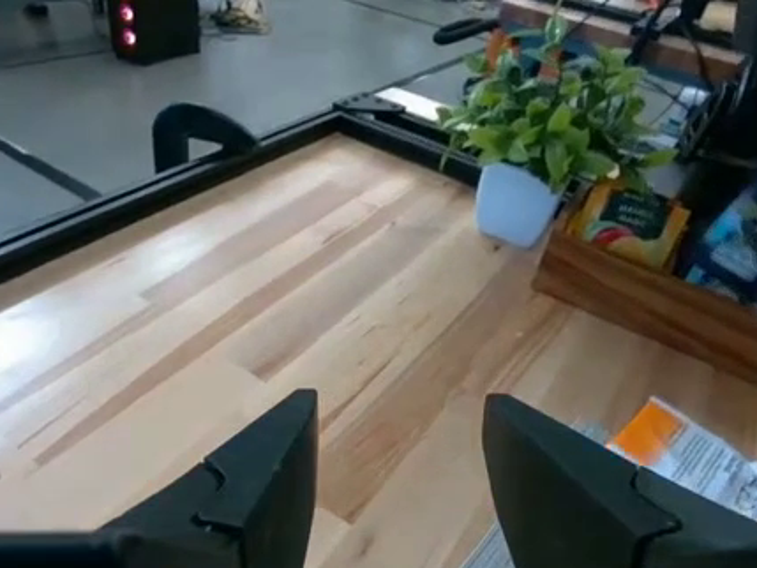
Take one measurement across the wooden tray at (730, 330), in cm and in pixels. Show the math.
True span ≈ 4.4 cm
Edge pixels: (718, 365), (740, 306)
Span in pixels = √((740 - 718)² + (365 - 306)²) = 63 px
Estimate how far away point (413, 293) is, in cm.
41.5
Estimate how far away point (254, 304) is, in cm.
38.3
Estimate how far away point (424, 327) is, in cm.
38.8
